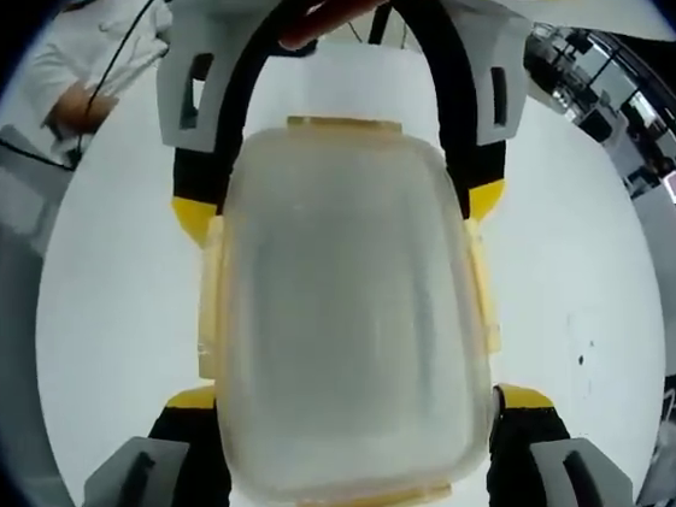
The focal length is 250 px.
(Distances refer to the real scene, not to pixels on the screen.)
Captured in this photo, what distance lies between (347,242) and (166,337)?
0.147m

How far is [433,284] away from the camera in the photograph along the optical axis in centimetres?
17.2

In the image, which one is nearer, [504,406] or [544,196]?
[504,406]

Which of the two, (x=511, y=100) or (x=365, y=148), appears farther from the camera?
(x=365, y=148)

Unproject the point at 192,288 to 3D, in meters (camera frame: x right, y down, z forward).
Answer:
(-0.100, 0.022, 0.152)

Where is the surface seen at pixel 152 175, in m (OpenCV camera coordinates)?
(-0.172, -0.074, 0.182)

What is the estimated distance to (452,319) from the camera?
16.2cm

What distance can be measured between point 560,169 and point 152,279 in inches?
20.47

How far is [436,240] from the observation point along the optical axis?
0.183 meters

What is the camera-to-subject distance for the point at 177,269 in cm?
15.5

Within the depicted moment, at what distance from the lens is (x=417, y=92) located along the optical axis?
266 millimetres

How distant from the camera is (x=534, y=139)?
28.2 cm

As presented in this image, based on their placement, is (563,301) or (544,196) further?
(544,196)

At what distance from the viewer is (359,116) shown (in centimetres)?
22.9

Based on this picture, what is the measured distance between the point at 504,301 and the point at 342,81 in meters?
0.290

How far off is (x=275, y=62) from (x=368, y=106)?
0.159 meters

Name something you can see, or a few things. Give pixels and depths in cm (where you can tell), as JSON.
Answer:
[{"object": "white sleeve", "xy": [87, 69]}, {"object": "end latch", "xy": [375, 502]}, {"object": "container", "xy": [347, 310], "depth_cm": 16.7}]

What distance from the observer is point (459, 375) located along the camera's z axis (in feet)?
0.476
